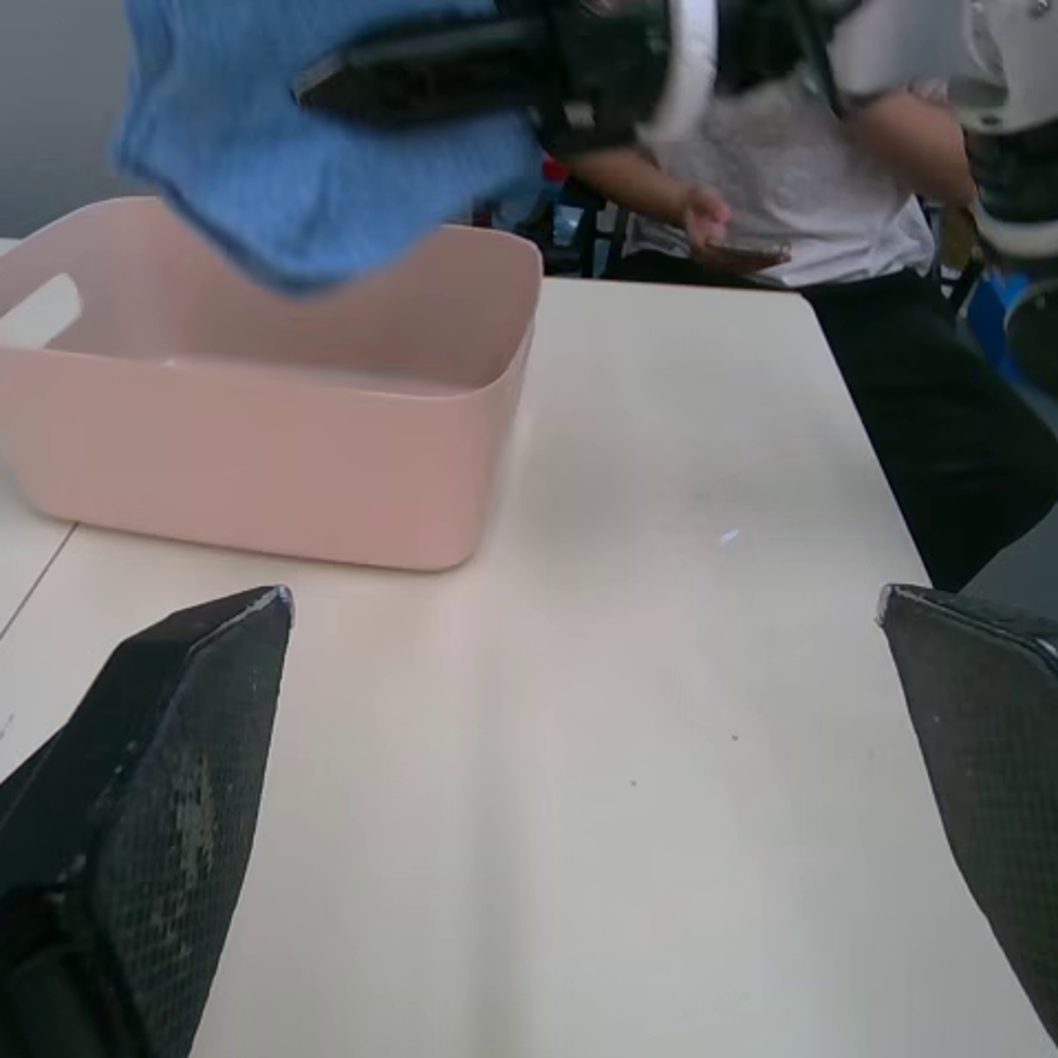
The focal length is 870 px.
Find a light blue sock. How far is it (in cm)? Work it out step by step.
Location: (316, 199)
Edges: (115, 146), (536, 146)
Span in pixels = 536 - 115 = 421 px
True span ≈ 11.8 cm
Distance from the camera = focal length · true span / span in pixels = 870 · 11.8 / 421 = 24.4 cm
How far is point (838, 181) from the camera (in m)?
0.942
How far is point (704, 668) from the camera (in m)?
0.338
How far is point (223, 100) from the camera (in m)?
0.233
